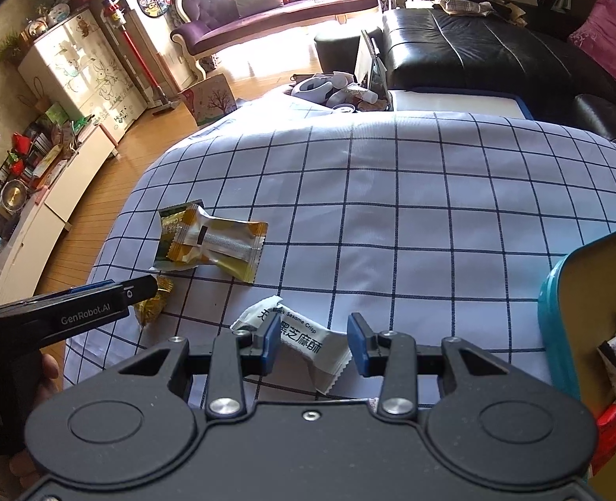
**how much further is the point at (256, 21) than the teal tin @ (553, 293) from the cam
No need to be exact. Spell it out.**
one hundred fifty-four centimetres

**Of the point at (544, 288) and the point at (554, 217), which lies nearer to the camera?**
the point at (544, 288)

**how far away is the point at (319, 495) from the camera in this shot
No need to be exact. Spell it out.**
three centimetres

